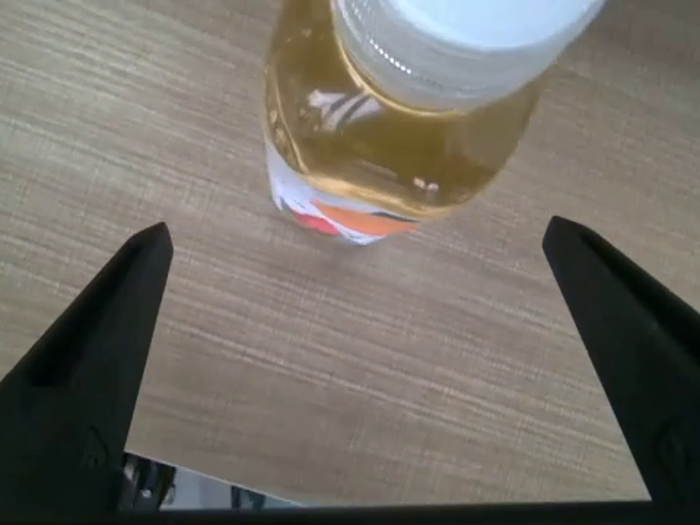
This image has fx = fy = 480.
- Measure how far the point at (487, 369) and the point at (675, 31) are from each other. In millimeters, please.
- 209 millimeters
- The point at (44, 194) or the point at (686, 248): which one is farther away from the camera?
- The point at (686, 248)
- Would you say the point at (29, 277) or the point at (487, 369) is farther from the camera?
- The point at (487, 369)
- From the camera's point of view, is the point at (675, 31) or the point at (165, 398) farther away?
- The point at (675, 31)
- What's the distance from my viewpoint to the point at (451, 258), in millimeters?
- 244 millimeters
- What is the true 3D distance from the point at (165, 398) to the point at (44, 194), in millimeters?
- 110 millimeters
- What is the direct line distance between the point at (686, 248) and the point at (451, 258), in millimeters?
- 134 millimeters
